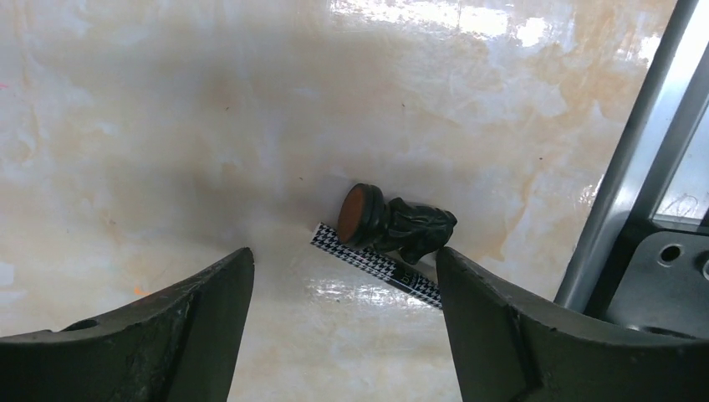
If this shot were displayed unmirrored, unlike a selfie preview, is the metal frame post at (x=635, y=151) on the right or left of the thin houndstooth-patterned stick at (x=376, y=262)?
=> right
Of left or right, which half of the picture contains the metal frame post at (x=635, y=151)?
=> right
